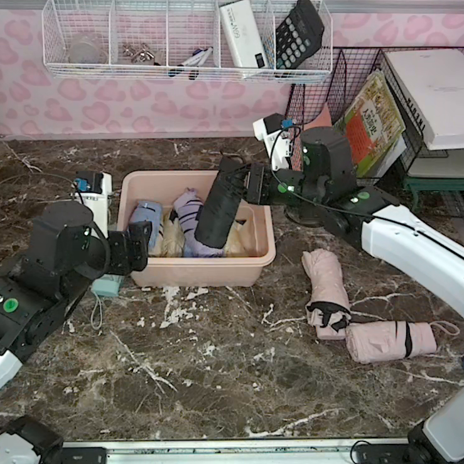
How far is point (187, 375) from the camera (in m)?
0.851
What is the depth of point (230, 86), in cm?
116.3
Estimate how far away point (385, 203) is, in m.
0.617
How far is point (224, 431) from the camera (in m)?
0.793
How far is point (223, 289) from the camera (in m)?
0.959
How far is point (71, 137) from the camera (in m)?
1.254
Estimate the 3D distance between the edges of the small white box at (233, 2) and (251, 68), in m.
0.131
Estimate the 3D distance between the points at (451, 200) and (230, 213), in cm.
61.5
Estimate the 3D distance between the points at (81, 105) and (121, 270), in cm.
66.6
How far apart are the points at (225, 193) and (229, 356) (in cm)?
31.5
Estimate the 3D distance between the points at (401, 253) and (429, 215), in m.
0.584
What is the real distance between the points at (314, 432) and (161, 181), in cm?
52.3
